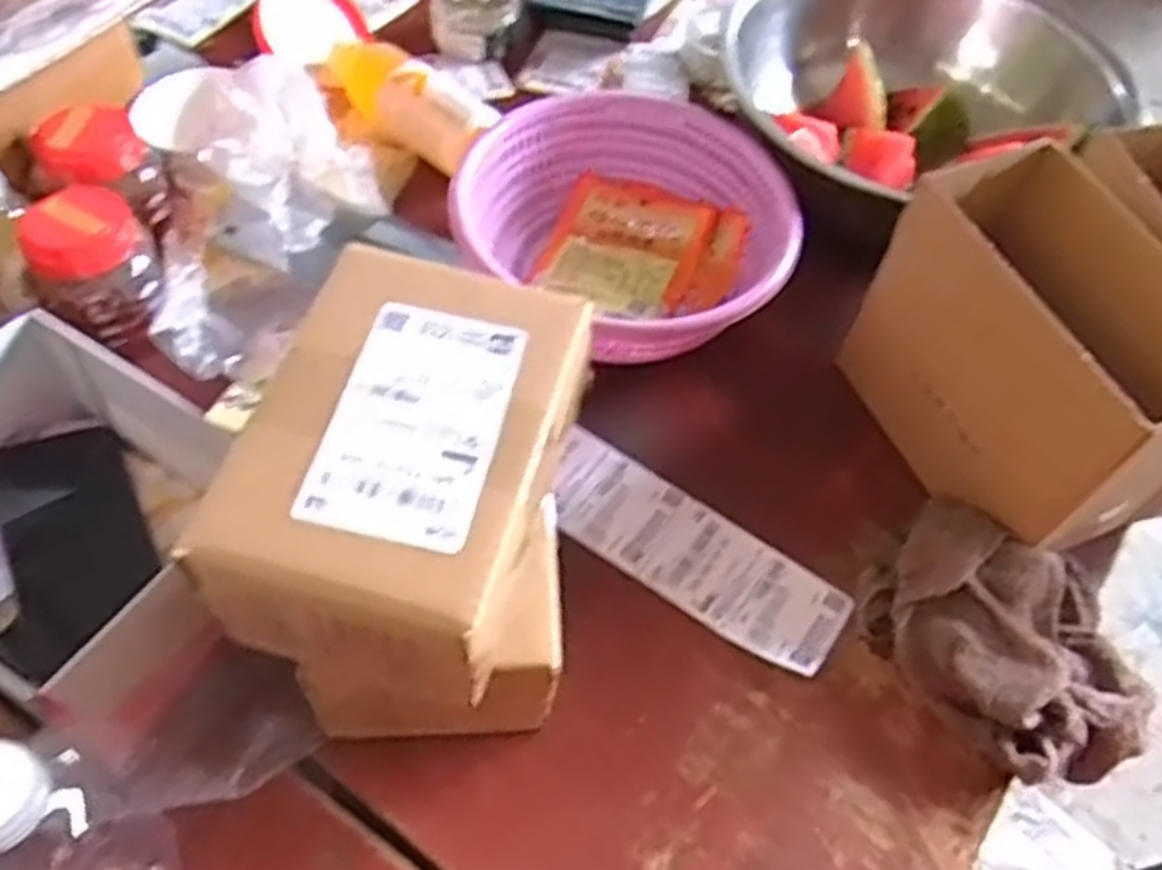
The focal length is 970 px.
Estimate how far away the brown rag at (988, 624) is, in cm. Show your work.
Edges: (900, 545), (1141, 755)
Real size ≈ 20.4 cm
Size in the image = √((1141 - 900)² + (755 - 545)²) = 320 px
Distance from the camera = focal length × real size / size in the image = 970 × 20.4 / 320 = 61.8 cm
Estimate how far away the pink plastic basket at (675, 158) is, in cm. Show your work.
Edges: (448, 222), (803, 222)
Real size ≈ 28.0 cm
Size in the image = 803 - 448 = 355 px
Distance from the camera = focal length × real size / size in the image = 970 × 28.0 / 355 = 76.5 cm
